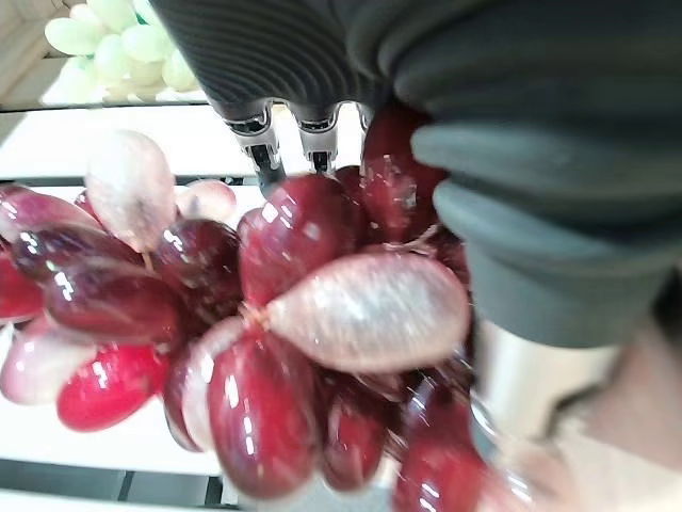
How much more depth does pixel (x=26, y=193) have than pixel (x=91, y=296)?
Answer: Approx. 0.9in
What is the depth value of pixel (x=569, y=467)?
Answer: Approx. 3.1in
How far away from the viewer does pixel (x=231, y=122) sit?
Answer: Approx. 4.0in
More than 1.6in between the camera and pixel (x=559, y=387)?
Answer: Yes
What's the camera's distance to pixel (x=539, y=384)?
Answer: Approx. 2.8in
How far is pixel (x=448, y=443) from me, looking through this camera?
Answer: Approx. 3.6in
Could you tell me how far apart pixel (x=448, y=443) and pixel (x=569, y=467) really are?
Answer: Approx. 1.1in
